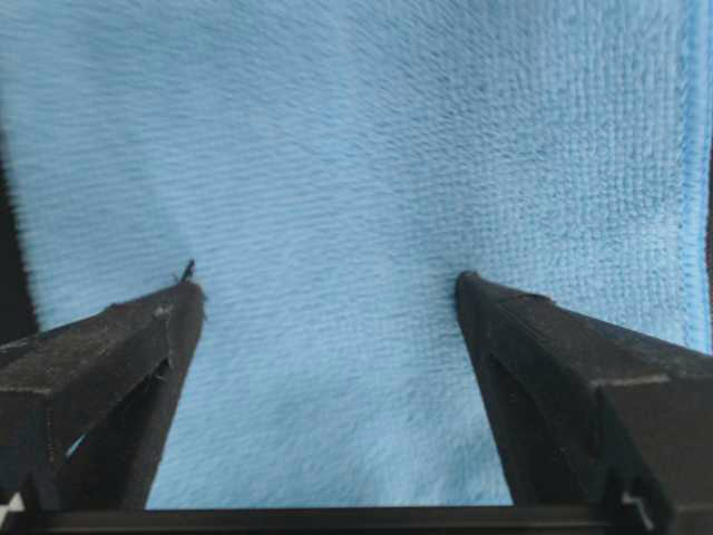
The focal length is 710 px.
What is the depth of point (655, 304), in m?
0.144
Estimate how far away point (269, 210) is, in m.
0.142
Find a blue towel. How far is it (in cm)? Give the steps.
Location: (357, 167)
Opposite edges: (27, 254), (691, 254)
Span in the image = 691 - 27 = 664 px
True span ~ 13.5 cm
Depth = focal length * true span / span in the image = 710 * 13.5 / 664 = 14.4 cm
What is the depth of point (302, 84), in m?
0.135
